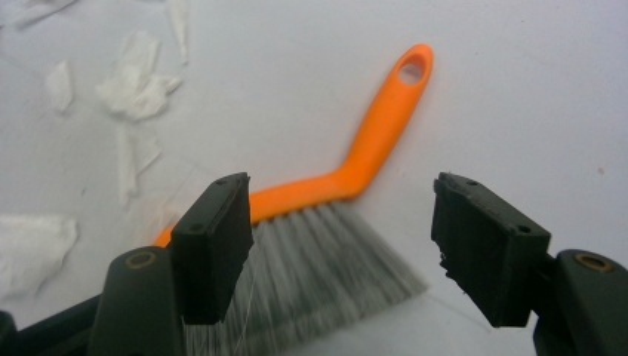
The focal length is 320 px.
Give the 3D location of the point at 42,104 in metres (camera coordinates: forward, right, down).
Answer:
(0.210, -0.179, -0.048)

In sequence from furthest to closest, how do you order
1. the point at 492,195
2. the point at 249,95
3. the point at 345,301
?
the point at 249,95
the point at 345,301
the point at 492,195

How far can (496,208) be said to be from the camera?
7.7 cm

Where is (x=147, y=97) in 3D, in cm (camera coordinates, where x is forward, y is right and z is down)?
(20.8, -10.8, -5.2)

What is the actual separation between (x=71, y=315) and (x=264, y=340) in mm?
109

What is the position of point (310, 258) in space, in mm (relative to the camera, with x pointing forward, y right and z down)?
(164, -2, 41)

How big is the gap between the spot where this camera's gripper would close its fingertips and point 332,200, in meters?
0.059

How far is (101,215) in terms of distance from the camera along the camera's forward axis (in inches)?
7.33

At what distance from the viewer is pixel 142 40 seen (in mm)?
224

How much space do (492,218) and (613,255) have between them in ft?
0.536

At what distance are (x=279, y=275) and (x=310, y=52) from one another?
0.146m

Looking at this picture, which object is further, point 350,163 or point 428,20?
point 428,20

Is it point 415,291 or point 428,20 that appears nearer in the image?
point 415,291

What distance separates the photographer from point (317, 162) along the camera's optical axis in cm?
19.4

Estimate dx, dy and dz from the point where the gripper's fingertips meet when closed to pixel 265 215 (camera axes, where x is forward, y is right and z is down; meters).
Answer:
(0.056, -0.034, 0.013)

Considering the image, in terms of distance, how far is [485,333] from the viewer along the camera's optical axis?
0.544 ft

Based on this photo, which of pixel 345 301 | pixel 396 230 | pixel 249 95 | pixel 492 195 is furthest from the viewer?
pixel 249 95

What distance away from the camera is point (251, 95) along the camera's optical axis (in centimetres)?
20.9

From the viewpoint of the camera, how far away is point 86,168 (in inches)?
7.70

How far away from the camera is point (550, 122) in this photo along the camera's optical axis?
19.9 centimetres

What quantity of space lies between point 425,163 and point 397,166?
1.7cm

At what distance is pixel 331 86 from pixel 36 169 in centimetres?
19.0

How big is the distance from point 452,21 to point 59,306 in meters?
0.298

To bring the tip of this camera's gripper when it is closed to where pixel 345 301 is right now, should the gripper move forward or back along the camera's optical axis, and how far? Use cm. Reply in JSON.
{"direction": "forward", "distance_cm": 4.8}

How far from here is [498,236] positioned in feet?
0.231

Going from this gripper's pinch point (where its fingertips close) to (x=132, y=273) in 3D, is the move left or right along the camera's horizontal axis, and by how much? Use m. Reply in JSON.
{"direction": "left", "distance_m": 0.044}

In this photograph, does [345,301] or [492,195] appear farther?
[345,301]
